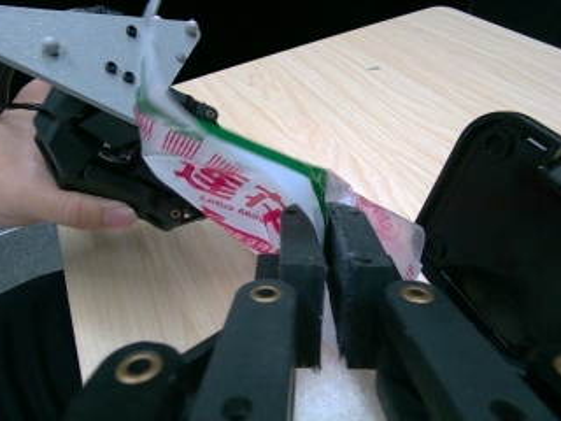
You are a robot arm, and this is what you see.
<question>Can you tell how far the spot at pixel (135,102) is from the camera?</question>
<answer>Close to 0.149 m.</answer>
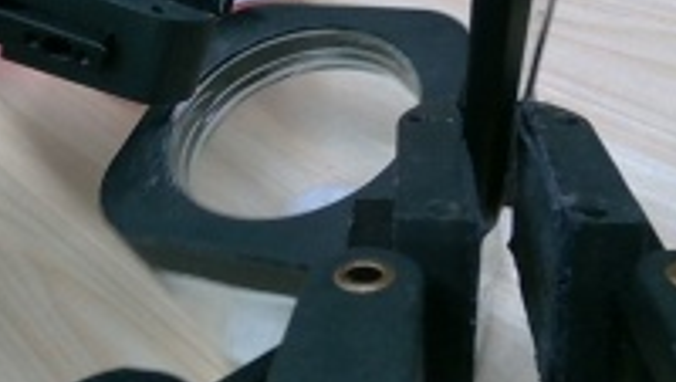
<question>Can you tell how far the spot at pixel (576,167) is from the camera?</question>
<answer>Close to 0.083 m.</answer>
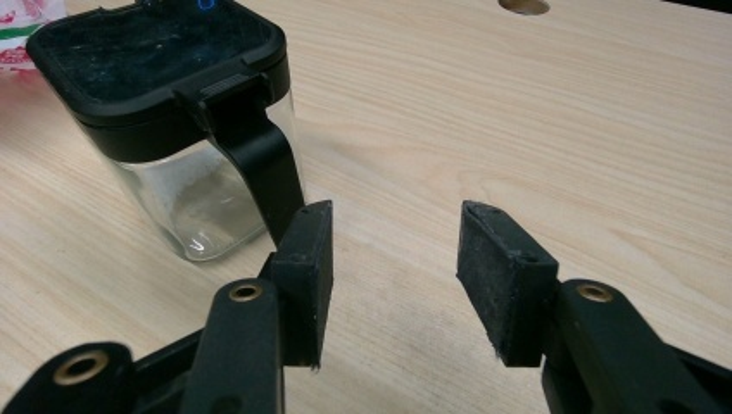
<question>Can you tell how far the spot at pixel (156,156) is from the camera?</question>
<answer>Close to 0.120 m.</answer>
